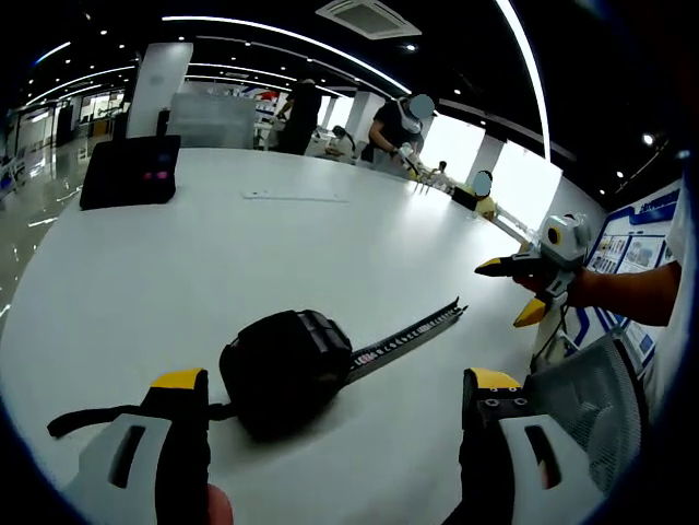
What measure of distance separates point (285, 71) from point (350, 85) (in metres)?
1.880

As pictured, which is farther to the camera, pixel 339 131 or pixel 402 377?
pixel 339 131

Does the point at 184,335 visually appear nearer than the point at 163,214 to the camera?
Yes

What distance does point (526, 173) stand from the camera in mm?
3529

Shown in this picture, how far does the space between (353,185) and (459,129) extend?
5606 millimetres

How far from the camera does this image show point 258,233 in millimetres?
351

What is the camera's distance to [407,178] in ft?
5.415

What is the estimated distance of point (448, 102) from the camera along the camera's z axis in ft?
13.330

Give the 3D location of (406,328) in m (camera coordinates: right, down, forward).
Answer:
(0.077, 0.076, 0.264)

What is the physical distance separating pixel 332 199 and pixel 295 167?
1.083 ft

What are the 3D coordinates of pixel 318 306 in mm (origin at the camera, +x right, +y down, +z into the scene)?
(-29, 48, 263)

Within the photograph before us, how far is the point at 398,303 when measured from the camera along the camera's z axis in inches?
12.48

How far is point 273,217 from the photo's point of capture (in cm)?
41.5

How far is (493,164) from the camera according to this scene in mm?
4123

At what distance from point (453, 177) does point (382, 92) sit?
2.829 m

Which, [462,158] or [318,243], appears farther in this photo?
[462,158]

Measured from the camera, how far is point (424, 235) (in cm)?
61.1

